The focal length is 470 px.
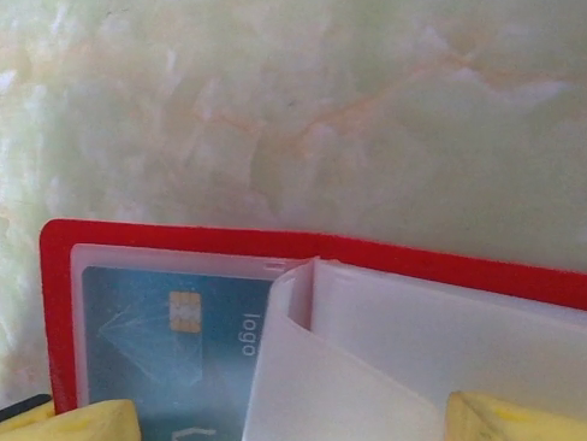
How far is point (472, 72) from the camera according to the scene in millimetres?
97

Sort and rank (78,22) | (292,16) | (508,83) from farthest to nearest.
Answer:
(78,22) → (292,16) → (508,83)

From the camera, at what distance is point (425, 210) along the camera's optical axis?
0.345 ft

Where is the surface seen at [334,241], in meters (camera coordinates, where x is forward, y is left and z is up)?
(0.115, -0.010, -0.005)

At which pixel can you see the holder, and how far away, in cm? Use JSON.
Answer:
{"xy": [375, 257], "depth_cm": 10.9}

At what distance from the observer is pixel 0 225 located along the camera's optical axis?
0.714 feet

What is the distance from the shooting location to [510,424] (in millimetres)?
75

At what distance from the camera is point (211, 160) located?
5.48 inches

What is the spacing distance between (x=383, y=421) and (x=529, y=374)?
0.034 m

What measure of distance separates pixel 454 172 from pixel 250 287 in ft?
0.179

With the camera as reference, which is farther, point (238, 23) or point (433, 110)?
point (238, 23)

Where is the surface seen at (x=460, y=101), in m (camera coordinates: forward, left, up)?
(0.099, -0.035, 0.025)

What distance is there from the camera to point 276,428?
117mm

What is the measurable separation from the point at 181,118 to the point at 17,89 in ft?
0.335

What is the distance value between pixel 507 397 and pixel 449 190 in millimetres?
43

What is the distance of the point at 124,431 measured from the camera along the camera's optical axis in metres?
0.085

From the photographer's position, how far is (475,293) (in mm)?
93

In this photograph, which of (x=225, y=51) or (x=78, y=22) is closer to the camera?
(x=225, y=51)

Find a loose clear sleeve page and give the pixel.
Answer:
[339,428]
